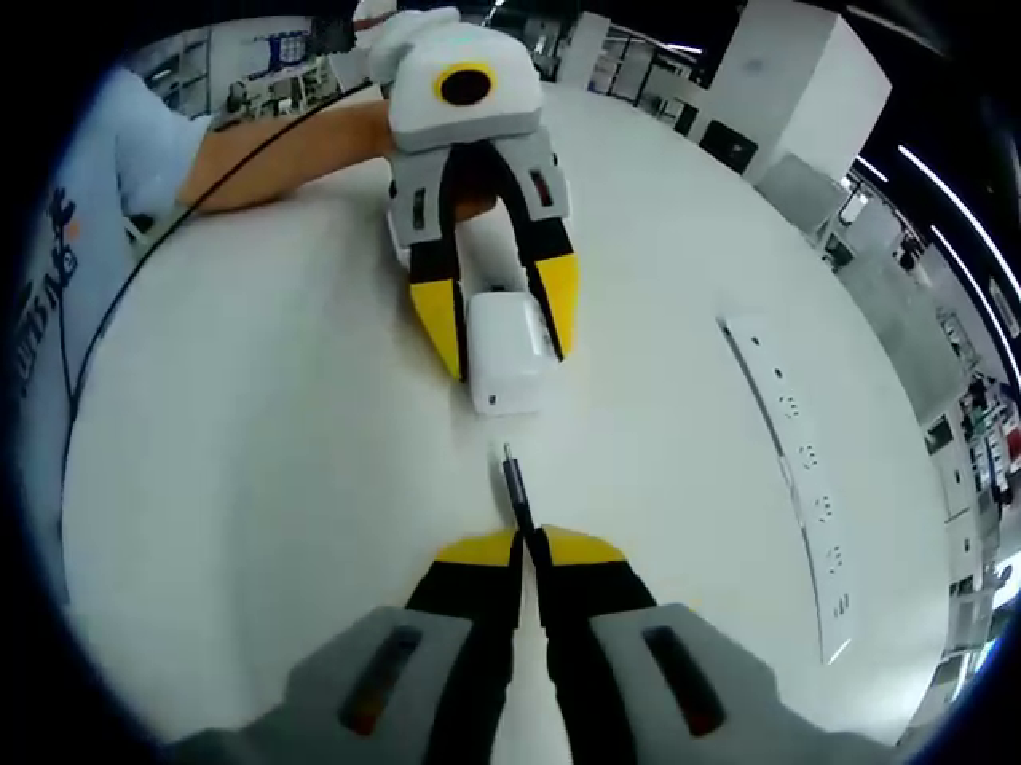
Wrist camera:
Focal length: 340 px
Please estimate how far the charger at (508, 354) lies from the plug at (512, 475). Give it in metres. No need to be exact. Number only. 0.05
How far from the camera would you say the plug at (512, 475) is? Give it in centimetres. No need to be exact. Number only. 13
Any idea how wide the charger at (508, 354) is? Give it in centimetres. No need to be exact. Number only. 4
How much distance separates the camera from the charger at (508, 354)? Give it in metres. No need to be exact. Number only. 0.14
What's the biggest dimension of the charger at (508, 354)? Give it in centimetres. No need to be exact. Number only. 6
